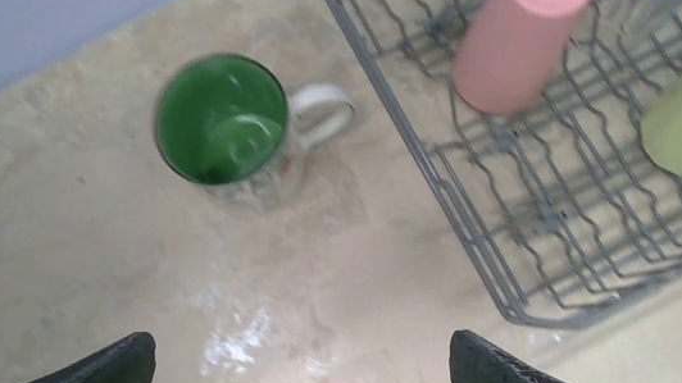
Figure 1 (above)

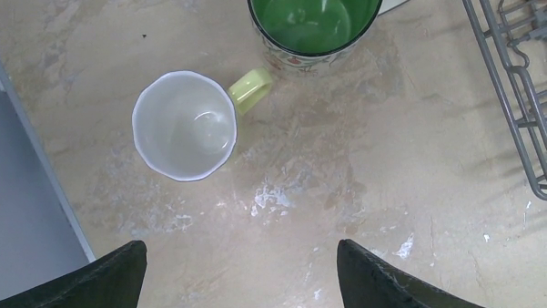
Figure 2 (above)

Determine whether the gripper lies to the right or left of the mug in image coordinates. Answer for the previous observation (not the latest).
right
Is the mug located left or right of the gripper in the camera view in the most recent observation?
left
